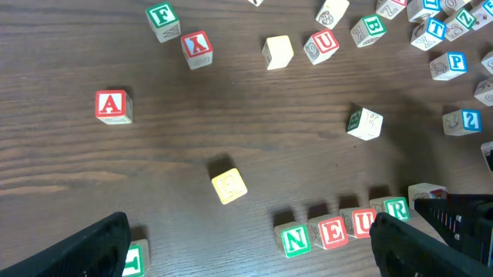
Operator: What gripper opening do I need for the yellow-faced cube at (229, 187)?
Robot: 3.0cm.
